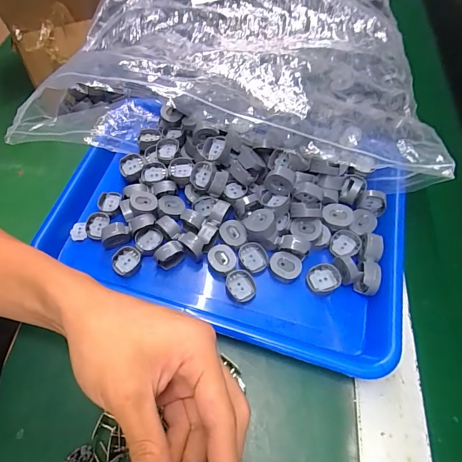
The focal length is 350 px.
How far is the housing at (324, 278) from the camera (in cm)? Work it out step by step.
Edge pixels: (306, 278), (342, 279)
Physical size ≈ 3.2 cm
Size in the image = sqrt((342 - 306)^2 + (279 - 278)^2) = 36 px
Depth = focal length * physical size / size in the image = 350 * 3.2 / 36 = 31.1 cm
